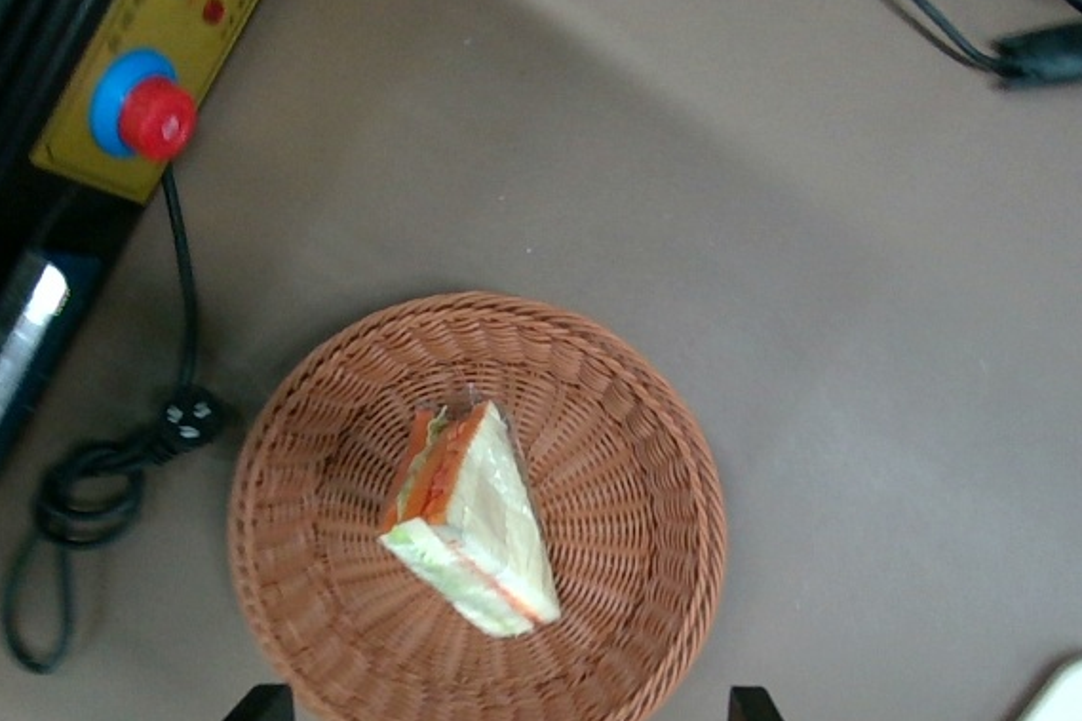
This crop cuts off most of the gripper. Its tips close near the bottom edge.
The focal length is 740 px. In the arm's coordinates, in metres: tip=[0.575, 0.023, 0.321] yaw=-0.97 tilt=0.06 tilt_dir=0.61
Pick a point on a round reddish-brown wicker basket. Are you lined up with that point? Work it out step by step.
Round reddish-brown wicker basket: pixel (632, 565)
Going straight down, the gripper lands at: (550, 492)
Gap right in the picture ≈ 0.052 m
Gap up in the picture ≈ -0.050 m
Picture right, in the arm's axes = (cos(yaw), sin(yaw)) = (cos(-0.97), sin(-0.97)) = (0.565, -0.825)
Picture up, in the arm's axes = (-sin(yaw), cos(yaw)) = (0.825, 0.565)
Move = gap right * picture right + gap up * picture up = 0.052 * (0.565, -0.825) + (-0.050) * (0.825, 0.565) = (-0.012, -0.071) m
Goal = tip + move = (0.575, 0.023) + (-0.012, -0.071) = (0.563, -0.048) m
Length of the move = sqrt((-0.012)^2 + (-0.071)^2) = 0.072 m
Lined up (within 0.02 m)? 0.072 >= 0.02, so no
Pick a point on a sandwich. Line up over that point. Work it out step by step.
Sandwich: pixel (468, 527)
Going straight down, the gripper lands at: (550, 492)
Gap right in the picture ≈ -0.038 m
Gap up in the picture ≈ -0.002 m
Picture right, in the arm's axes = (cos(yaw), sin(yaw)) = (cos(-0.97), sin(-0.97)) = (0.565, -0.825)
Picture up, in the arm's axes = (-sin(yaw), cos(yaw)) = (0.825, 0.565)
Move = gap right * picture right + gap up * picture up = -0.038 * (0.565, -0.825) + (-0.002) * (0.825, 0.565) = (-0.023, 0.030) m
Goal = tip + move = (0.575, 0.023) + (-0.023, 0.030) = (0.552, 0.053) m
Length of the move = sqrt((-0.023)^2 + 0.030^2) = 0.038 m
Lined up already (within 0.02 m)? 0.038 >= 0.02, so no
